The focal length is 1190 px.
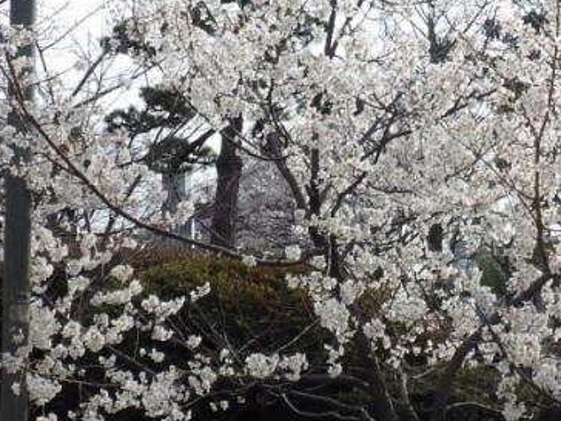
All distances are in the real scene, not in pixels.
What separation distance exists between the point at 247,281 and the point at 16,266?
3.07 meters

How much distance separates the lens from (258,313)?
7286mm

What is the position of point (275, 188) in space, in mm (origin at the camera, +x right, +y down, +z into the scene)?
(-66, -303, 17024)

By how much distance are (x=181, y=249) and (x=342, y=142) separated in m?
6.46

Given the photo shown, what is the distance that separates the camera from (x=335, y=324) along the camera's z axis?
462 centimetres

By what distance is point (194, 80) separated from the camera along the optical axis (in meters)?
4.78

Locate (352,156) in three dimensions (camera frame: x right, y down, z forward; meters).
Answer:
(0.28, -0.21, 4.68)

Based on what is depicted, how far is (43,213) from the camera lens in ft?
18.1

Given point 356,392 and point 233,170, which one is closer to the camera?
point 356,392

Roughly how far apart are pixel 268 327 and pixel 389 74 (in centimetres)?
244

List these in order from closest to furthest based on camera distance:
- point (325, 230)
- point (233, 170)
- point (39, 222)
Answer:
point (325, 230) → point (39, 222) → point (233, 170)

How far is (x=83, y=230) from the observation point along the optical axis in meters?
5.95

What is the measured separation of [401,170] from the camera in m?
4.77

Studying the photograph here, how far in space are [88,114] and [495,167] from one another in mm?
1664

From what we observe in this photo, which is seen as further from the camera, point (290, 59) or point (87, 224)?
point (87, 224)

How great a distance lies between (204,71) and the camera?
476cm

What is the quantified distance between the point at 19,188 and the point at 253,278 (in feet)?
10.2

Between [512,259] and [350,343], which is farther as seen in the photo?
[350,343]

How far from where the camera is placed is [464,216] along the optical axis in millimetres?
4864

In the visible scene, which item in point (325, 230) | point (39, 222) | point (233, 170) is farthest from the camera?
point (233, 170)

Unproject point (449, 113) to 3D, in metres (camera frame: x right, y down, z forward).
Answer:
(0.69, -0.40, 4.84)

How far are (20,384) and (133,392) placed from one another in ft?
1.45

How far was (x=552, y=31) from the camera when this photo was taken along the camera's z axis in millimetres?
4612
